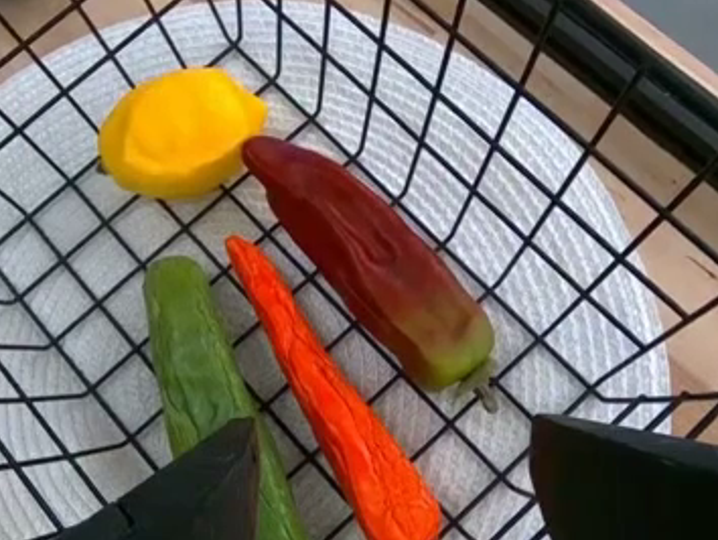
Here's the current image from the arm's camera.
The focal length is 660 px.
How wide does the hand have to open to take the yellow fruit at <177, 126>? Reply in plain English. About 5.3 centimeters across.
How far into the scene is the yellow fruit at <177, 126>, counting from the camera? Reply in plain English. Depth: 26.5 centimeters.
